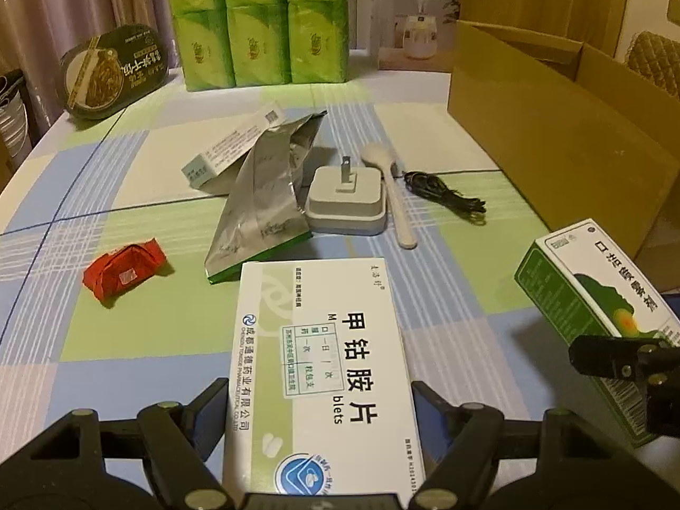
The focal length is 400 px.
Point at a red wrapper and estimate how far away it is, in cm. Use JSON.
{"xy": [124, 270], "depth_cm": 26.3}
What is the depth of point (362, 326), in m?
0.160
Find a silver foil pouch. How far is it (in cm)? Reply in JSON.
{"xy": [266, 204], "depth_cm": 25.2}
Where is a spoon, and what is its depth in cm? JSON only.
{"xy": [390, 188], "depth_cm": 32.7}
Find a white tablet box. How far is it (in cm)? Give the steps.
Position in the image: (322, 357)
Opposite edges: (230, 375), (408, 382)
Size in pixels = √((408 - 230)² + (382 - 375)²) = 178 px
Physical size ≈ 6.8 cm
Depth = focal length · physical size / size in pixels = 400 · 6.8 / 178 = 15.3 cm
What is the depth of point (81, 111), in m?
0.445
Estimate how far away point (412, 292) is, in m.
0.264
